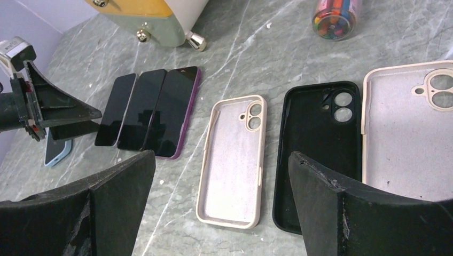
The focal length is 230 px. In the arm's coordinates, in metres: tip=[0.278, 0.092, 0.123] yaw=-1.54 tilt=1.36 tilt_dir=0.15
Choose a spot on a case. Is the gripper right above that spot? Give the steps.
Case: pixel (228, 200)
Going straight down, the gripper lands at: (277, 185)
Error right in the picture ≈ -0.061 m
Error up in the picture ≈ -0.008 m
Picture right, in the arm's axes = (cos(yaw), sin(yaw)) = (cos(-1.54), sin(-1.54)) = (0.031, -1.000)
Picture up, in the arm's axes = (-sin(yaw), cos(yaw)) = (1.000, 0.031)
Move = error right × picture right + error up × picture up = -0.061 × (0.031, -1.000) + (-0.008) × (1.000, 0.031) = (-0.010, 0.061) m
Goal = tip + move = (0.278, 0.092) + (-0.010, 0.061) = (0.268, 0.153) m
Length of the move = √((-0.010)² + 0.061²) = 0.062 m
Lined up (within 0.02 m)? 0.062 ≥ 0.02, so no
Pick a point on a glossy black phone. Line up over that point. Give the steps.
Glossy black phone: pixel (148, 85)
Going straight down, the gripper lands at: (277, 185)
Error right in the picture ≈ -0.212 m
Error up in the picture ≈ 0.193 m
Picture right, in the arm's axes = (cos(yaw), sin(yaw)) = (cos(-1.54), sin(-1.54)) = (0.031, -1.000)
Picture up, in the arm's axes = (-sin(yaw), cos(yaw)) = (1.000, 0.031)
Move = error right × picture right + error up × picture up = -0.212 × (0.031, -1.000) + 0.193 × (1.000, 0.031) = (0.186, 0.218) m
Goal = tip + move = (0.278, 0.092) + (0.186, 0.218) = (0.464, 0.310) m
Length of the move = √(0.186² + 0.218²) = 0.287 m
Already lined up (within 0.02 m)? 0.287 ≥ 0.02, so no
